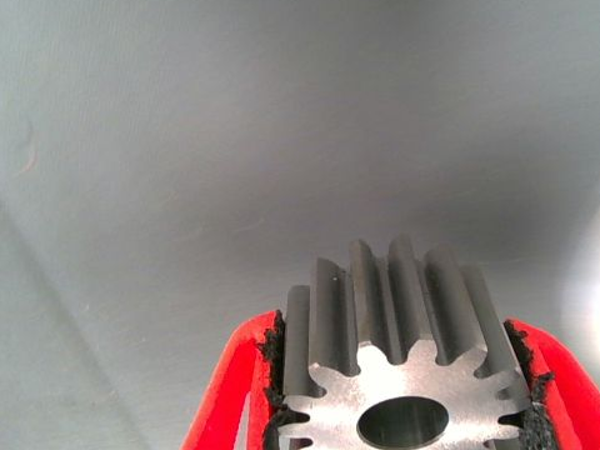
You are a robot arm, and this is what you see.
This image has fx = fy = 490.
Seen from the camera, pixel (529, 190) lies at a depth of 12.6 cm.
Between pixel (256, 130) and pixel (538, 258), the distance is 8.7 cm.
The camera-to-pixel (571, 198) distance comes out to 12.6 cm.
